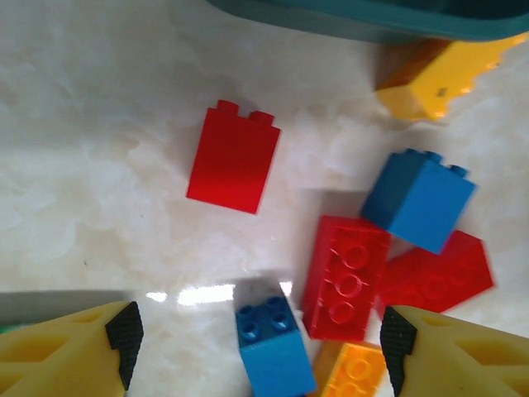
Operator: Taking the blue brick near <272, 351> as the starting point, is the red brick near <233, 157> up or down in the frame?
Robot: Up
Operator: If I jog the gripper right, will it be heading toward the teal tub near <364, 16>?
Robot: Yes
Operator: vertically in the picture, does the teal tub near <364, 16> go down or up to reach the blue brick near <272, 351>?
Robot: Down
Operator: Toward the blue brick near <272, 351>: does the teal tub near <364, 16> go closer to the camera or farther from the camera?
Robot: Farther
